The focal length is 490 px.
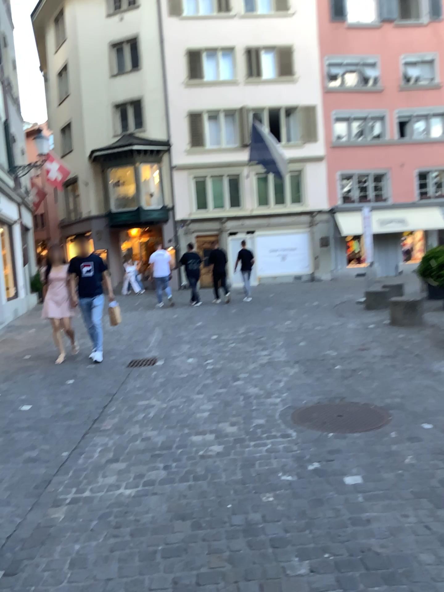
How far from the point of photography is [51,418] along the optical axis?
414cm

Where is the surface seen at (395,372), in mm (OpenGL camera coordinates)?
(1641, -779, -4609)

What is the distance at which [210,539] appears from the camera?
87.4 inches

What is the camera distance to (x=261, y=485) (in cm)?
266

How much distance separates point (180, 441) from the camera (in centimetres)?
342

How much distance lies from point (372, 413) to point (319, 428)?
0.47 metres

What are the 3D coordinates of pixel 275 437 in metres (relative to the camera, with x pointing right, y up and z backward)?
(0.37, -1.01, -3.35)

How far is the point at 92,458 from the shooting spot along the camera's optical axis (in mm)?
3270

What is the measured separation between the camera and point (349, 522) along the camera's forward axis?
7.34 feet

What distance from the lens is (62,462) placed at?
10.6 feet

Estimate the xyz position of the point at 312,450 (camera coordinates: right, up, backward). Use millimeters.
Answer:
(571, -1010, -3066)

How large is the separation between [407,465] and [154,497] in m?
1.43

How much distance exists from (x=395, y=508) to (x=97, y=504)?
1531mm

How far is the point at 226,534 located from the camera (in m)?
2.24

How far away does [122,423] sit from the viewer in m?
3.93
